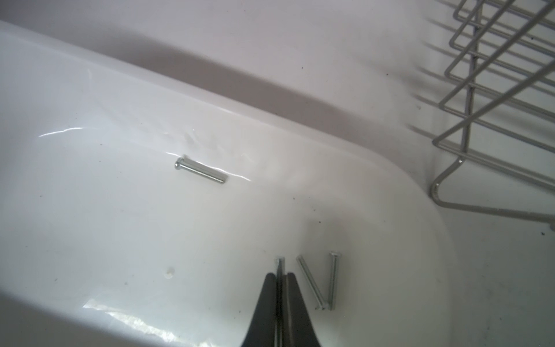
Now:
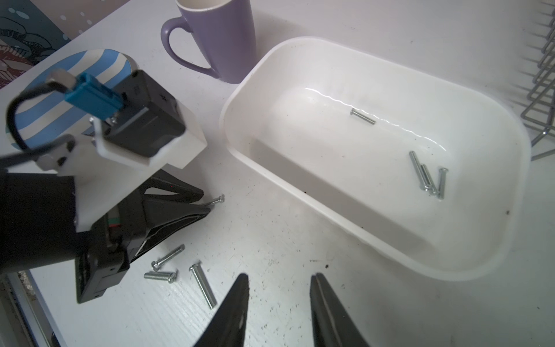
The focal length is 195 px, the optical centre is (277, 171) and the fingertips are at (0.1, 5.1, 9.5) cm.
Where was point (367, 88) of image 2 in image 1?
[196, 129]
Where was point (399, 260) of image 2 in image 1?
out of view
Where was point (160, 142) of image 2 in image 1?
out of view
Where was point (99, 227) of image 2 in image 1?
out of view
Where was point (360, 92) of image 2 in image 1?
[186, 133]
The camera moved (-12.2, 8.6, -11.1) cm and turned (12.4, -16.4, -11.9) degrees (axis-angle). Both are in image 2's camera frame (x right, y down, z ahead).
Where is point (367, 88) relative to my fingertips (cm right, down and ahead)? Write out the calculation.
Match in image 1: (196, 129)
Lens distortion: small
With the camera's turn undone = (196, 129) rotated by (-12.4, 16.4, 11.9) degrees = (262, 164)
Parallax in x = 262 - 367 = -105 px
Pixels from centre = 262 - 277 = -15 px
Depth = (focal length * move right - pixels from centre * move ahead) / parallax = (195 * (-12.2) - (-15) * (-11.1)) / (-105) = (-2379 - 166.5) / (-105) = -2545.5 / (-105) = 24.2 cm
Right of the camera ≈ 11.2 cm
Down from the camera ≈ -9.7 cm
Offset = (right, down, depth) - fingertips = (11.2, -9.7, 24.2) - (0.1, 5.1, 9.5) = (11.1, -14.8, 14.7) cm
If I closed now, would that point be between the fingertips? no
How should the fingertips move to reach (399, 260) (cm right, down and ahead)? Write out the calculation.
Match in image 1: out of view, so can't triangulate
Depth ≈ 13.6 cm
Right of the camera ≈ 8.5 cm
Down from the camera ≈ 5.8 cm
Offset = (right, down, depth) - fingertips = (8.5, 5.8, 13.6) - (0.1, 5.1, 9.5) = (8.4, 0.7, 4.1) cm
If I closed now, would that point be between the fingertips? no
